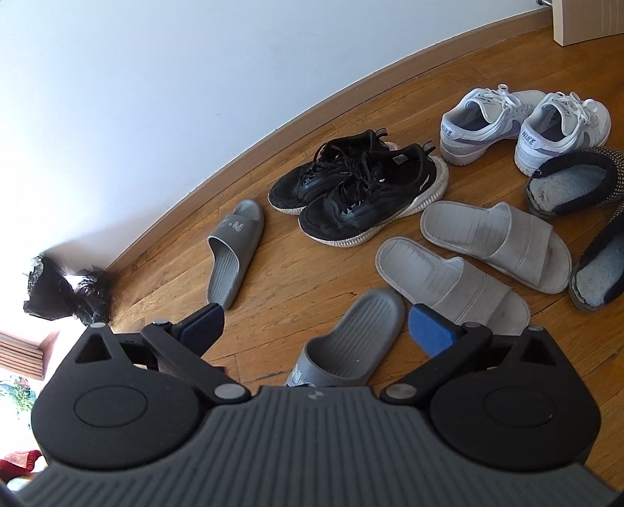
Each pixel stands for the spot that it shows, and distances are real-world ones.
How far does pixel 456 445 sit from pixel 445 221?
0.395 m

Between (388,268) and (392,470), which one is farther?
(388,268)

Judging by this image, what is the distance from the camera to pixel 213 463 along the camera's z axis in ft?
0.125

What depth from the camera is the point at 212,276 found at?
23.11 inches

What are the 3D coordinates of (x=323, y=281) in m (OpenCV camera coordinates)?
(0.010, 0.055, 0.493)

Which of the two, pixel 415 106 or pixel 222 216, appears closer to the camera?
pixel 415 106

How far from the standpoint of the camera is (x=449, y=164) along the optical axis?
1.430ft

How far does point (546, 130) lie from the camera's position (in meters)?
0.314

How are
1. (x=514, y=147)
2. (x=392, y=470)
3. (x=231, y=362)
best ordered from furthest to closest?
1. (x=231, y=362)
2. (x=514, y=147)
3. (x=392, y=470)

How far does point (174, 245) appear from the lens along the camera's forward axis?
793 millimetres

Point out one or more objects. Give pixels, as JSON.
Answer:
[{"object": "matching grey slide", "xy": [234, 251]}]

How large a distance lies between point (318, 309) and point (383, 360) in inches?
5.73

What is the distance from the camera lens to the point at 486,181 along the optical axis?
39.4cm

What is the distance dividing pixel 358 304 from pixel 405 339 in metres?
0.087

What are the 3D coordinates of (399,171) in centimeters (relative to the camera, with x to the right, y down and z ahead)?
(12.2, -11.7, 41.5)

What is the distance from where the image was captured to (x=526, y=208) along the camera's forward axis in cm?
34.9

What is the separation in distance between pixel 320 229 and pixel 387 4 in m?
0.431

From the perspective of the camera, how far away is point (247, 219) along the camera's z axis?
1.912 feet
